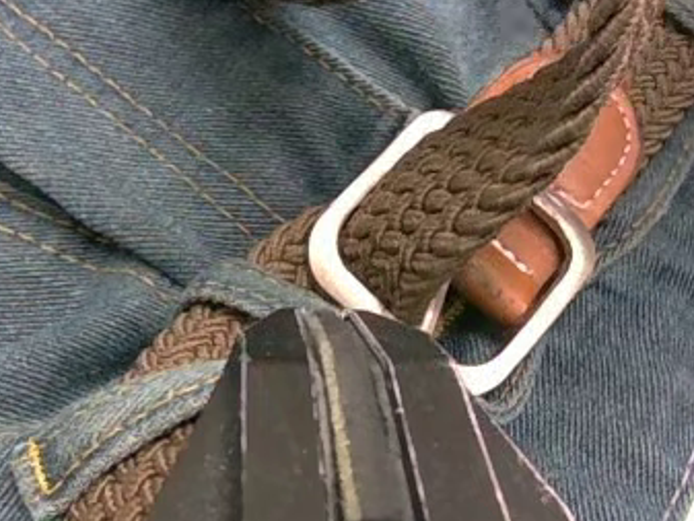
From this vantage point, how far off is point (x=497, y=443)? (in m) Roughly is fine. ~0.07 m.
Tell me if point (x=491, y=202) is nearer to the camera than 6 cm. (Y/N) N.
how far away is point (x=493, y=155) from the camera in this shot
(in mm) ~97 mm.
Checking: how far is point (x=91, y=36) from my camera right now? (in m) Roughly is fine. ~0.14 m.
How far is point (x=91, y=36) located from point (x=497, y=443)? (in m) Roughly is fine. ~0.11 m.
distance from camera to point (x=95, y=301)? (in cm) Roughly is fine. ~13 cm.
